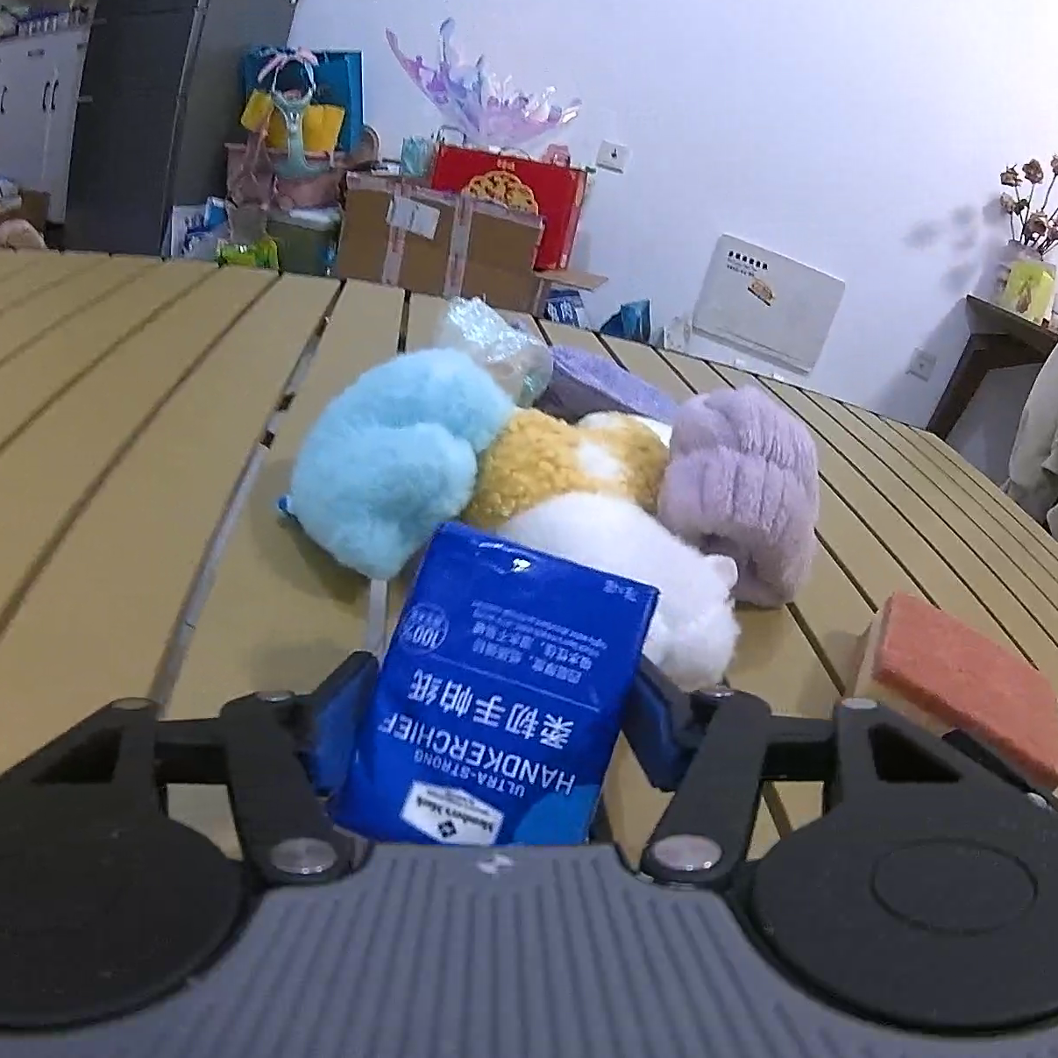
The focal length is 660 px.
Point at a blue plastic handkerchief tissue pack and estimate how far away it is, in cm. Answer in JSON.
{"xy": [502, 699], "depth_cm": 12.8}
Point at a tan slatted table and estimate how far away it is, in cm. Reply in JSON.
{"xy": [19, 463], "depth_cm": 22.4}
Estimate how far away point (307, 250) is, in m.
1.866
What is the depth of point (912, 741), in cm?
7.8
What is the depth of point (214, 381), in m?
0.331
